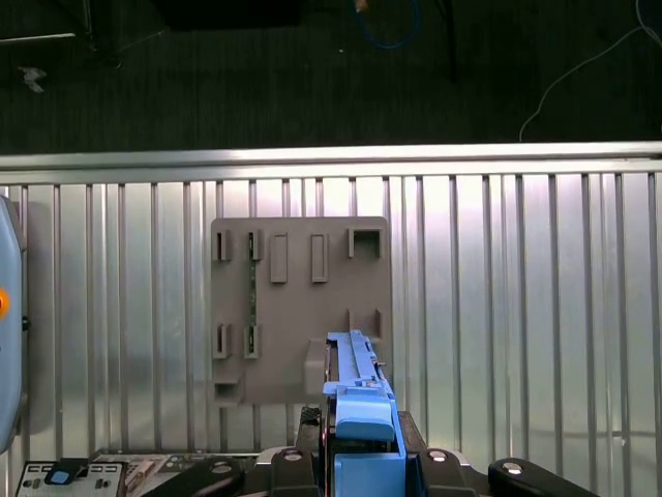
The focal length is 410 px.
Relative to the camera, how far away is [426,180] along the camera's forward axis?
0.487m

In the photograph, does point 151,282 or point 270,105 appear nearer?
point 151,282

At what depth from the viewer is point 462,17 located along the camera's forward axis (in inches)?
51.12

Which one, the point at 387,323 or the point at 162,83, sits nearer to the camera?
the point at 387,323

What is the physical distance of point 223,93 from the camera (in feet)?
4.279

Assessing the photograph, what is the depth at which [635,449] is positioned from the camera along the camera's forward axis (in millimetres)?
485

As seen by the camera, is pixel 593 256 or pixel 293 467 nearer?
pixel 293 467

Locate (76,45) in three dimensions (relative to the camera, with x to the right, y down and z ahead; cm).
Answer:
(-82.6, -67.5, 130.9)

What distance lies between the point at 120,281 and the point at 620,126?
58.87 inches

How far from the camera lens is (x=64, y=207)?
1.599 feet

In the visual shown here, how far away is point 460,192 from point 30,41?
4.424 ft

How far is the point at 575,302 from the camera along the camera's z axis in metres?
0.486

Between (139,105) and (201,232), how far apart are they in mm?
1045

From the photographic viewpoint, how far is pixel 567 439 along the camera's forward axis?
1.592 ft

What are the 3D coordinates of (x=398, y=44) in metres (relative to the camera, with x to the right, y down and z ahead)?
(0.215, -0.669, 1.299)

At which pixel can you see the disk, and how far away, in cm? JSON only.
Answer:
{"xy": [357, 409], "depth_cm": 12.3}

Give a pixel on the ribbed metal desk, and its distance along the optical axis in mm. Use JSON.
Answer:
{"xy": [517, 312], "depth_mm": 486}

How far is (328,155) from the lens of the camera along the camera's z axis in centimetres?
48.5

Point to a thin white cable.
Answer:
(575, 68)

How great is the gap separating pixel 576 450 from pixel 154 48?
1.494 m

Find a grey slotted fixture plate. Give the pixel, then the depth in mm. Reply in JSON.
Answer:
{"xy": [301, 300], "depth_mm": 475}

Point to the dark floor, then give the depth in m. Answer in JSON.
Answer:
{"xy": [208, 84], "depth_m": 1.305}

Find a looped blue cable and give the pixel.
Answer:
(388, 29)
